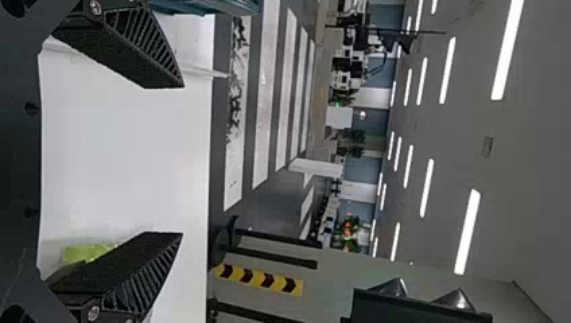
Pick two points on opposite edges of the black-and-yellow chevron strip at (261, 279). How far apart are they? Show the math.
Physical span ≈ 77.3 cm
Endpoints: (215, 269), (302, 289)
Span in the image = √((302 − 215)² + (289 − 269)²) = 89 px
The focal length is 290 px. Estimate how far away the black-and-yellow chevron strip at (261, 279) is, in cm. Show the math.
Depth = focal length × physical span ÷ span in the image = 290 × 77.3 ÷ 89 = 251.9 cm
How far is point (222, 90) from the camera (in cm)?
231.3
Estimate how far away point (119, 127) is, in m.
0.409
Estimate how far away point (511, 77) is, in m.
3.266
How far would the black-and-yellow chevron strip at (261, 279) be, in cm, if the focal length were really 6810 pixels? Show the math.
Depth = focal length × physical span ÷ span in the image = 6810 × 77.3 ÷ 89 = 5914.8 cm
